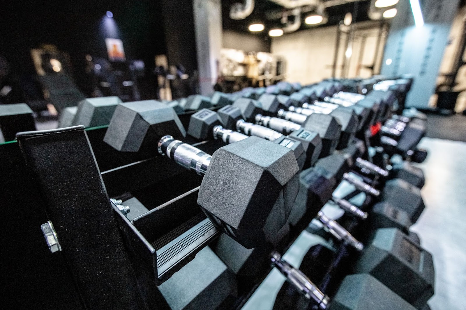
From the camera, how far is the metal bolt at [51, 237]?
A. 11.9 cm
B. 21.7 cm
B. 21.7 cm
